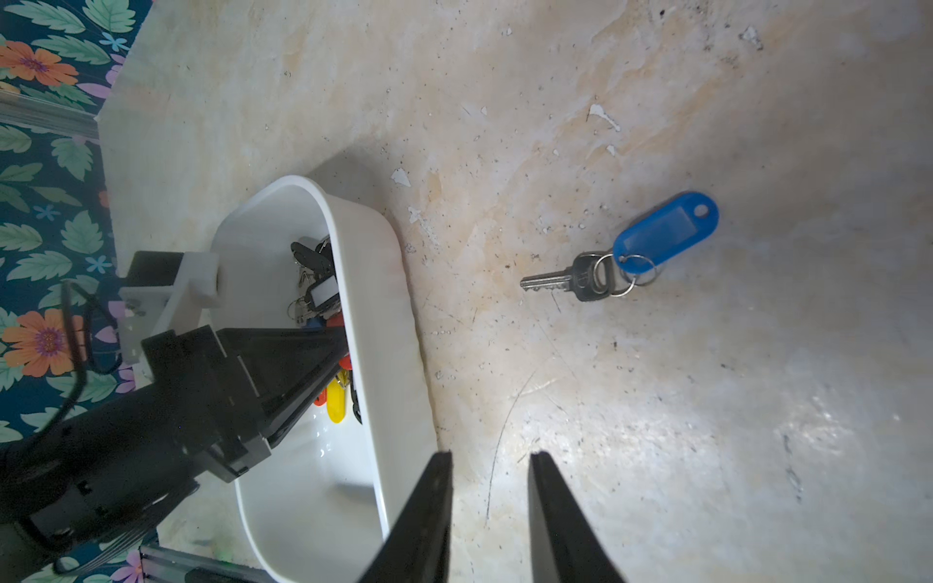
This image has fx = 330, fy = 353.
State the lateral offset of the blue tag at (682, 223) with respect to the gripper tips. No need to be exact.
0.09 meters to the right
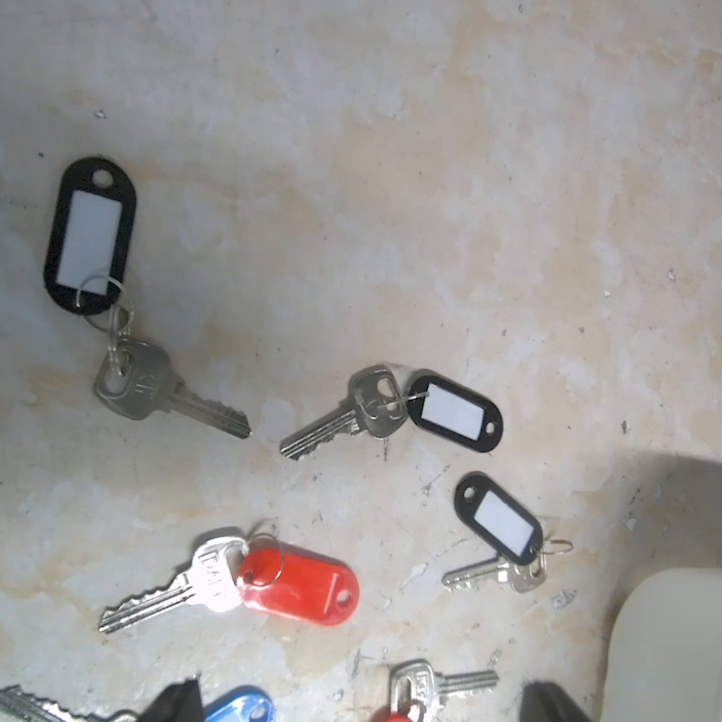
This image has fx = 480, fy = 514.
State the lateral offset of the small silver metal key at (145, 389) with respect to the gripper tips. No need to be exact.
0.08 meters to the left
